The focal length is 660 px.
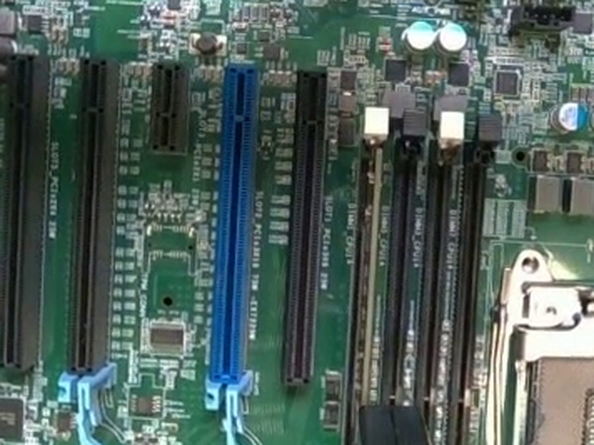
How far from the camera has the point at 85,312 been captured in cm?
19.8

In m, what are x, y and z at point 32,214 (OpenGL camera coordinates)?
(-0.076, 0.003, -0.196)

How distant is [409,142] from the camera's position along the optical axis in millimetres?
181

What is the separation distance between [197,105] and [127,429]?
0.100m

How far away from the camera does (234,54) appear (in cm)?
19.4

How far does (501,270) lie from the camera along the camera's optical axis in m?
0.196

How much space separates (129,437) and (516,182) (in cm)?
14.0

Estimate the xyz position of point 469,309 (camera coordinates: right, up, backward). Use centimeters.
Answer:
(5.2, -2.6, -19.5)

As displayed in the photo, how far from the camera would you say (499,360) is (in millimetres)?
192

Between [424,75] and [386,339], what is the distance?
8.0cm

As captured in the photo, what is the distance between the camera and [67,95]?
197mm

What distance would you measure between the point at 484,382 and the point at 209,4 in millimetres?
140

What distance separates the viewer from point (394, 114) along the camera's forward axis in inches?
7.41

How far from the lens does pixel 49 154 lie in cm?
19.8

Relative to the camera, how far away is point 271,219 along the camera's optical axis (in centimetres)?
19.8

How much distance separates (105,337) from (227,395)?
0.042m

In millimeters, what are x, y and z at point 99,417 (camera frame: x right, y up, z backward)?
(-57, -56, -197)

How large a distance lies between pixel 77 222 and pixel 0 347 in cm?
4.2
